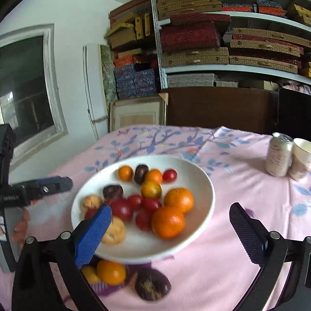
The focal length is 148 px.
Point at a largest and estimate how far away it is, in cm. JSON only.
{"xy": [179, 200], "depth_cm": 20.9}
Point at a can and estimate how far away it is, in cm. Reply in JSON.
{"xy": [279, 155], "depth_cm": 25.5}
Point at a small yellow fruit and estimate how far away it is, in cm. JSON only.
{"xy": [90, 274], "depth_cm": 12.7}
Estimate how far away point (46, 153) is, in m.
0.91
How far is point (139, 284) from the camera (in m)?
0.12
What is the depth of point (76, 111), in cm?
111.3
